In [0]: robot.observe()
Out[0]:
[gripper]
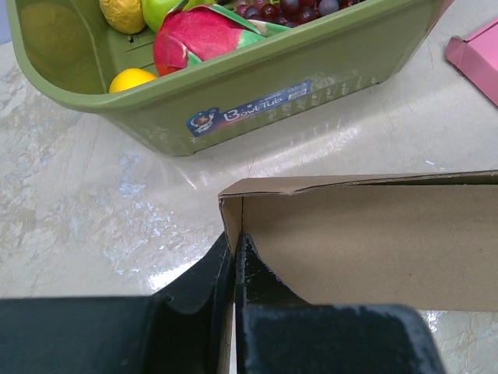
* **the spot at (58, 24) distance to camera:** 0.278 metres
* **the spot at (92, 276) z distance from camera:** 0.340 metres
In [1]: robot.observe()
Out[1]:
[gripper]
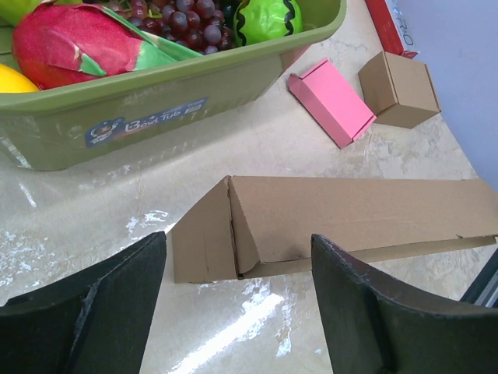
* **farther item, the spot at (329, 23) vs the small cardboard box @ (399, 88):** the small cardboard box @ (399, 88)
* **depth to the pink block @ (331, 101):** 0.467 metres
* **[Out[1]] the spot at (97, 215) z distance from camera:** 0.310 metres
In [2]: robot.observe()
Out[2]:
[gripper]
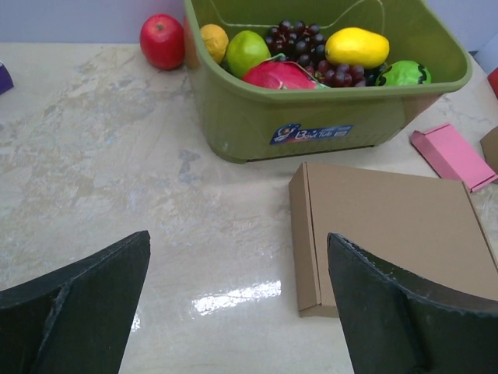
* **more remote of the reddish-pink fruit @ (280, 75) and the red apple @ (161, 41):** the red apple
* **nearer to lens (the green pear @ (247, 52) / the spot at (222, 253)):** the spot at (222, 253)
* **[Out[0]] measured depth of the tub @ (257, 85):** 0.247 metres
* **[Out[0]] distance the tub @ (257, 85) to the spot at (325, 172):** 0.138 metres
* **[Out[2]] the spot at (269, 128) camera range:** 0.364 metres
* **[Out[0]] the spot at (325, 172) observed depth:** 0.341 metres
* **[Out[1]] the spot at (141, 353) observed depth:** 0.115 metres
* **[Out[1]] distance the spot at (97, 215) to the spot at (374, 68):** 0.484 metres
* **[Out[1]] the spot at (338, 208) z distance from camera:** 0.185 metres
